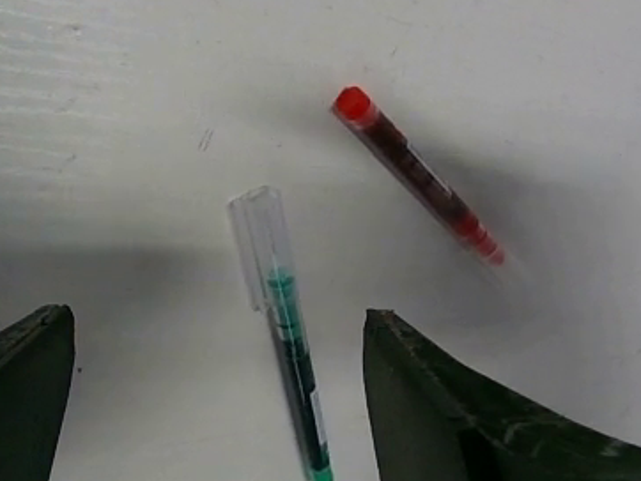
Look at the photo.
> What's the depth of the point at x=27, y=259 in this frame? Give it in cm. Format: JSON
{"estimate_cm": 17.7}
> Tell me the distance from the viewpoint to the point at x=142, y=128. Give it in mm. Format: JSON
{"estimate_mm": 182}
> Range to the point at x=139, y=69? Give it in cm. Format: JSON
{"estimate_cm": 17.5}
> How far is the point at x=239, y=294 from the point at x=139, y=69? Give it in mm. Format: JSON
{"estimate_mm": 83}
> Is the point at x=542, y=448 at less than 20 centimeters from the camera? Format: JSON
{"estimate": true}
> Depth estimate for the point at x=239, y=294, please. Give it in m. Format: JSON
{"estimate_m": 0.226}
